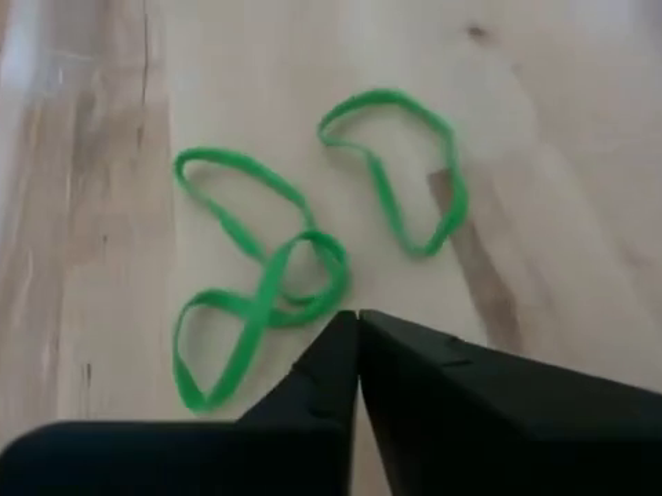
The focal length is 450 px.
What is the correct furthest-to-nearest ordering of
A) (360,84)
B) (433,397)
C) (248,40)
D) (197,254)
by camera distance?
(248,40), (360,84), (197,254), (433,397)

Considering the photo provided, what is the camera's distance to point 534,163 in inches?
5.85

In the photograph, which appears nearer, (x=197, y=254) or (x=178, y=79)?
(x=197, y=254)

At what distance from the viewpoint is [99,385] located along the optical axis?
0.137 meters

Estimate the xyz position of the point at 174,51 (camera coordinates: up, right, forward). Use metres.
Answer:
(0.090, -0.072, 0.201)

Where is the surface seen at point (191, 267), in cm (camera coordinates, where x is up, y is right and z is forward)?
(-0.7, -4.8, 15.0)

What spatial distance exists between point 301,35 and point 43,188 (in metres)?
0.125

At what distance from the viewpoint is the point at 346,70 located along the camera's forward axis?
179 mm

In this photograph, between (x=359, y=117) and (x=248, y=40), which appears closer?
(x=359, y=117)

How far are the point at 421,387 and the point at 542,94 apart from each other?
0.133 metres

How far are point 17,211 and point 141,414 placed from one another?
10.4cm

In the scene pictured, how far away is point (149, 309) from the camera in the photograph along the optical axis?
146mm

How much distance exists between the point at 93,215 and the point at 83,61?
0.301 ft

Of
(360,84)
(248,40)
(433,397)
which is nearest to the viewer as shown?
(433,397)

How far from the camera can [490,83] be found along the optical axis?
0.544 feet

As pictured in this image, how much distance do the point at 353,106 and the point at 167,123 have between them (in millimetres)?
77

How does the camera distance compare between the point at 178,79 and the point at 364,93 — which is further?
the point at 178,79

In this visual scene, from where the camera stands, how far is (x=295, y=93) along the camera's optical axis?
17.8cm

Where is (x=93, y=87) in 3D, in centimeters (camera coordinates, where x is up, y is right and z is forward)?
(7.3, -10.9, 19.9)

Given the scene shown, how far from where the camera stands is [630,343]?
0.121 metres

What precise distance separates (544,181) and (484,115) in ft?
0.106

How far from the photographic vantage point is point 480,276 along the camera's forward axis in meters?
0.135

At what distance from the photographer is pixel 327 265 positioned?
0.143m
